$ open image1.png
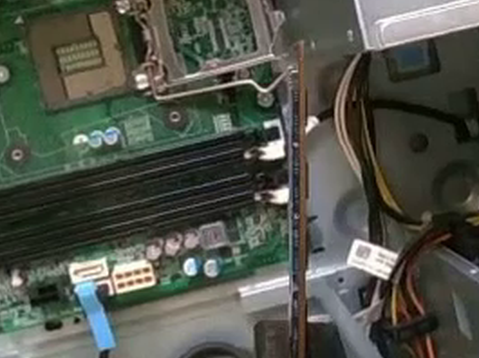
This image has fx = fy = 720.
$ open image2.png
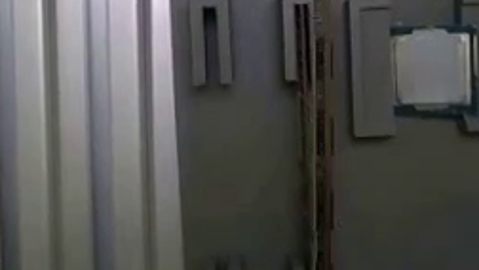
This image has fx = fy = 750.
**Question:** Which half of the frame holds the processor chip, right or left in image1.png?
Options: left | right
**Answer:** left

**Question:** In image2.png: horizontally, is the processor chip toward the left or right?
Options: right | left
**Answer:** right

